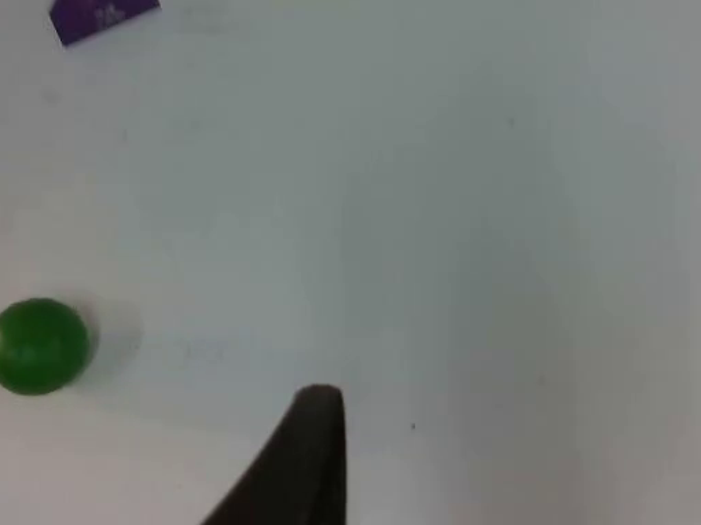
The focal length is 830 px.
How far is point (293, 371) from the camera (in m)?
0.402
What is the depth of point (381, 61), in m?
0.471
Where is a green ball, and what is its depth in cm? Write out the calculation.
Position in the image: (37, 344)
Edge pixels: (39, 298), (39, 395)
Apparent size = 395 - 298 = 97 px
Physical size ~ 4.4 cm
Distance from the camera = focal length * physical size / apparent size = 830 * 4.4 / 97 = 37.6 cm
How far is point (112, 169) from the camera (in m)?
0.450
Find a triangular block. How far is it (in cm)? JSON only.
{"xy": [105, 2], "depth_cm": 47.5}
